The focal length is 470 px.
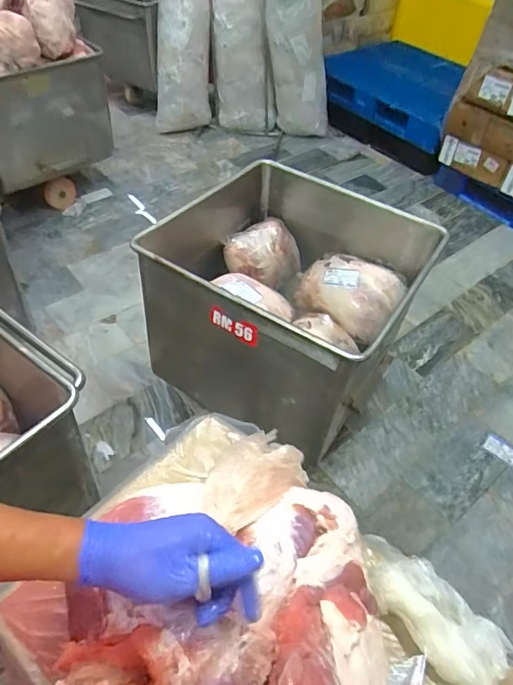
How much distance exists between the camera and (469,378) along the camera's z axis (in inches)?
69.03

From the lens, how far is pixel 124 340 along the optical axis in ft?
6.05

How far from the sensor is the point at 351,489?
146.5cm

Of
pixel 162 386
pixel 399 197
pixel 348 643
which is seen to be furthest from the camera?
pixel 399 197

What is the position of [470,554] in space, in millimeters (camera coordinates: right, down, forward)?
(600, 593, 1321)

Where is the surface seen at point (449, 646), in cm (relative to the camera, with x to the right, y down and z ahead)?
(21.8, 34.4, 53.2)

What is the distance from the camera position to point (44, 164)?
203.1 centimetres

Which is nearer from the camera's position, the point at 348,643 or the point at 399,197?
the point at 348,643

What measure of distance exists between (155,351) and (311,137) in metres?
1.79

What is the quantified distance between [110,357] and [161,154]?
1.44 meters

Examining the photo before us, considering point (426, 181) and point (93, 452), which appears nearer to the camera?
point (93, 452)

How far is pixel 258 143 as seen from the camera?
270.0 cm

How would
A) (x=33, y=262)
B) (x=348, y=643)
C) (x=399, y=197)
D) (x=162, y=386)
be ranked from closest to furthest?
(x=348, y=643) → (x=162, y=386) → (x=33, y=262) → (x=399, y=197)

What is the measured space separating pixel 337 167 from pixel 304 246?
1.22m

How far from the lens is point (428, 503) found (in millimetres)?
1435

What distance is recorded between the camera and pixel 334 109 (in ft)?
8.35

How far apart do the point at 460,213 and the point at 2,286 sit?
6.685 ft

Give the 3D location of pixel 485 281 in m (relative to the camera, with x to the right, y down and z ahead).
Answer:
(1.009, -0.270, 2.076)

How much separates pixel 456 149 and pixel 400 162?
0.33 metres

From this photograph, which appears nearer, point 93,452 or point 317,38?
point 93,452

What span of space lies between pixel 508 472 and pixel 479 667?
112.9 centimetres

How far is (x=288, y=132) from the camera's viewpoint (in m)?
2.73

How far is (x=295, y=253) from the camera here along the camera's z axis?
146.5cm
